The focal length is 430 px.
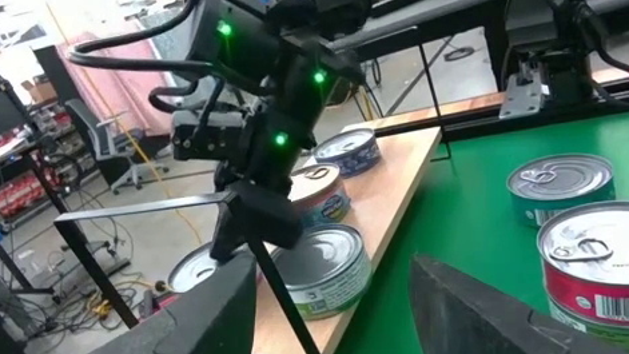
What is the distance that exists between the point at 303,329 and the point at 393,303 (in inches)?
5.19

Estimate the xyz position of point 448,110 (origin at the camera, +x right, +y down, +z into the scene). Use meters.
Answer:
(0.224, -0.112, 0.744)

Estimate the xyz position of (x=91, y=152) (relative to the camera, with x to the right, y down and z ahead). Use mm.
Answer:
(-2459, -265, 4657)

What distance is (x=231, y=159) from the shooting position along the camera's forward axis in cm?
35.7

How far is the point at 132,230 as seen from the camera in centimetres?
341.5

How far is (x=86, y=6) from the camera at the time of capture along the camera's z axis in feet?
15.881

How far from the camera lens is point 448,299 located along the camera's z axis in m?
0.084

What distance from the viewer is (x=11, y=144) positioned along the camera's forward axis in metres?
2.620

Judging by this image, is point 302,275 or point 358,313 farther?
point 358,313

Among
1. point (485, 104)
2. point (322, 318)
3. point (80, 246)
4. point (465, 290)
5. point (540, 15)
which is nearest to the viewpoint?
point (465, 290)

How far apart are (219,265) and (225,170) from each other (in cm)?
9.3

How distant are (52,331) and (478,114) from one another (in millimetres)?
2681

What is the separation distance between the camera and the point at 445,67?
12.730 ft

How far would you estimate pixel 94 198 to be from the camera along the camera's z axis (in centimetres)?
451.9

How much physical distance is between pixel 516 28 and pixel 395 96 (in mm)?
3361

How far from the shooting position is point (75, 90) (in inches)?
184.81

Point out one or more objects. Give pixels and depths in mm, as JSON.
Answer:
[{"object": "red-labelled can", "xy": [625, 273], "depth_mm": 244}]
